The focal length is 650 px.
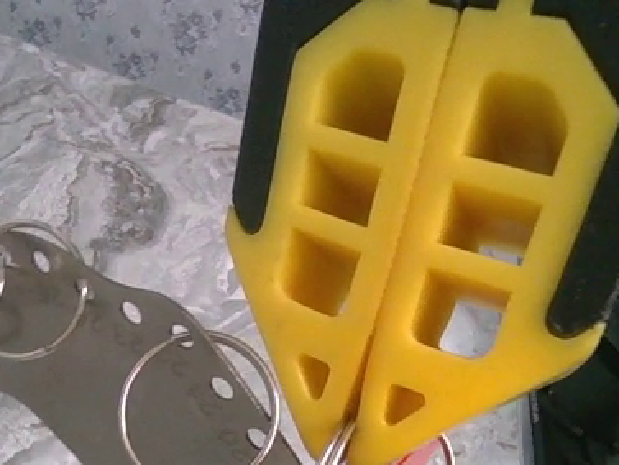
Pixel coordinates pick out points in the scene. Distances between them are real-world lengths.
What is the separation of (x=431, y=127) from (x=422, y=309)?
23mm

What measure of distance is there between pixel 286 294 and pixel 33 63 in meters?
0.610

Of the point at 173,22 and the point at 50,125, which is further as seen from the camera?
the point at 173,22

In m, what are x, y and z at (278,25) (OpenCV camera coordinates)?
(-0.004, -0.027, 0.088)

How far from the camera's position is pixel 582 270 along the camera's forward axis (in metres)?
0.075

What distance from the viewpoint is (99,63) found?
28.82 inches

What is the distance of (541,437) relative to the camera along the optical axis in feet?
1.393

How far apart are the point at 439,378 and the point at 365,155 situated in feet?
0.098

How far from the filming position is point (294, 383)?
0.301 ft

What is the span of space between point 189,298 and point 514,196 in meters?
0.378

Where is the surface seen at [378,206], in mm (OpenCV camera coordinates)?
(9, -3, 84)

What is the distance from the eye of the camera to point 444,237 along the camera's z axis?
8.3 centimetres

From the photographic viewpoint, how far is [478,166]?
7.9cm

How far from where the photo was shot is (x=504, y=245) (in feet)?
0.291

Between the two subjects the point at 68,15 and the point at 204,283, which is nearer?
the point at 204,283

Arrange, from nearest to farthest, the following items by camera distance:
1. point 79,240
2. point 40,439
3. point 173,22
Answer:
point 40,439, point 79,240, point 173,22

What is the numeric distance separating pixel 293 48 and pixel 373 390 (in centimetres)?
4.7

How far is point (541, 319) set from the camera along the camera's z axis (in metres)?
0.077

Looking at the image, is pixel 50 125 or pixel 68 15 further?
pixel 68 15

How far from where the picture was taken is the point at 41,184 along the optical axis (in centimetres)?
48.2

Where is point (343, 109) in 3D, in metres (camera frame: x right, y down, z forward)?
(0.005, -0.017, 0.091)

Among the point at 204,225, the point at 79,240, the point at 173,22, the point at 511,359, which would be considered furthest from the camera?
the point at 173,22
